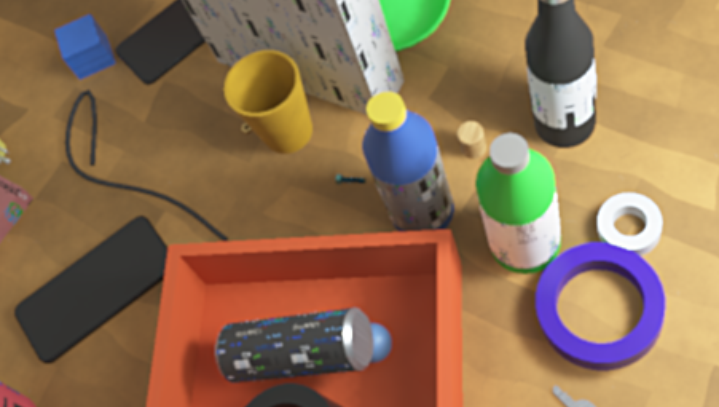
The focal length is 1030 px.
What's the camera's distance to the bottle at pixel 407,166 in cm? No need to be exact.

87 cm

camera to the spot at 372,166 distance pls
(in cm) No need to be exact.

88 cm

Depth to the spot at 118,40, please. (in cm) No need to be exact.

118 cm

the depth at the spot at 169,406 in cm? No need to be exact.

91 cm

Taking depth into account, what's the distance between the bottle at pixel 407,166 and the spot at 169,406 in cm? No need to be exact.

29 cm

The spot at 632,361 vs the spot at 83,308: is the first one farther from the camera?

no

What's the camera depth reading for the spot at 415,241 in cm? No need to be exact.

91 cm

How far away from the viewer does the spot at 55,343 sit in cm? No need to be exact.

101 cm

